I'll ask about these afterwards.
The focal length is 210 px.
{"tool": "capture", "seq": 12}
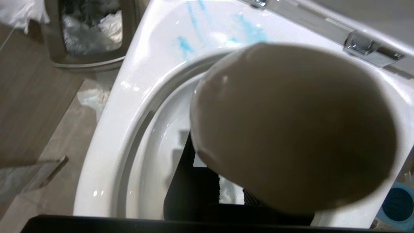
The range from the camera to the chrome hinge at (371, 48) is 10 inches.
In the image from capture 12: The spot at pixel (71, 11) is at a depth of 17 inches.
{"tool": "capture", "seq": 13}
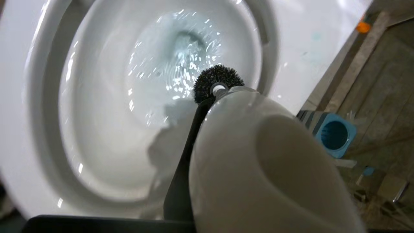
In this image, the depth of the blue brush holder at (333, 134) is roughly 23 inches.
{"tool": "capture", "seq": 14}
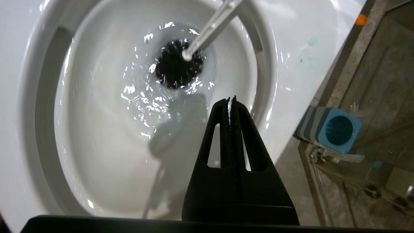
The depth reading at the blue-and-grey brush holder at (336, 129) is 23 inches.
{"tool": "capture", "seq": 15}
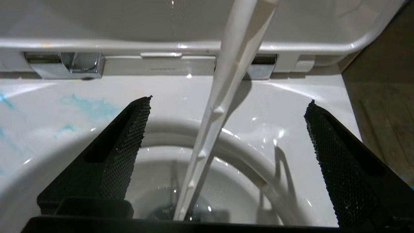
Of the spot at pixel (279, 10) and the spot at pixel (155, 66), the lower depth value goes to the spot at pixel (279, 10).
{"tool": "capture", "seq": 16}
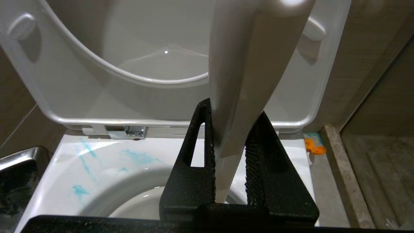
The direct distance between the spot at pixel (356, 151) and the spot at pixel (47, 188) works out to 35 inches.
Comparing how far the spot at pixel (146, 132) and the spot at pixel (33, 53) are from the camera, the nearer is the spot at pixel (33, 53).
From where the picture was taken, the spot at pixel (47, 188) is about 12 inches away.
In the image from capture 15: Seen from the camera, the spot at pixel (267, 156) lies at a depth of 7 inches.
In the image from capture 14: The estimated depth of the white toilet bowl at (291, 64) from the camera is 10 inches.
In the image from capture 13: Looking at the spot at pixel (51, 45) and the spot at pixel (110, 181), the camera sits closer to the spot at pixel (51, 45).
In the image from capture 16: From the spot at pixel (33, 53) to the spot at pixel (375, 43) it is 28 inches.
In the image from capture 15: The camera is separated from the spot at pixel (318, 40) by 7 inches.
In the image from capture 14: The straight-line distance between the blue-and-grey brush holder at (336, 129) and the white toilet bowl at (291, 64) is 16 inches.
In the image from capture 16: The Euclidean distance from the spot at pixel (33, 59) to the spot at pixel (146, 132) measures 7 inches.
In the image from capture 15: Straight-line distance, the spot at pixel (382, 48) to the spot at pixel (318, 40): 23 inches.
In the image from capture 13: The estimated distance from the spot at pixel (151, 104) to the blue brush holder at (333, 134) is 20 inches.
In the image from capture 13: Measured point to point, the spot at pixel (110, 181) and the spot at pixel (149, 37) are 10 inches apart.
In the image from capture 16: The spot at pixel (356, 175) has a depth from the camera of 27 inches.
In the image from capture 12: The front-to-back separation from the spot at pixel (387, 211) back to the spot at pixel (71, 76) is 4 inches.
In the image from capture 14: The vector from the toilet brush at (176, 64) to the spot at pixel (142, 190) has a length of 9 inches.
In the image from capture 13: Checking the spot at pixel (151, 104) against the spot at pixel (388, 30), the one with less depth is the spot at pixel (151, 104).
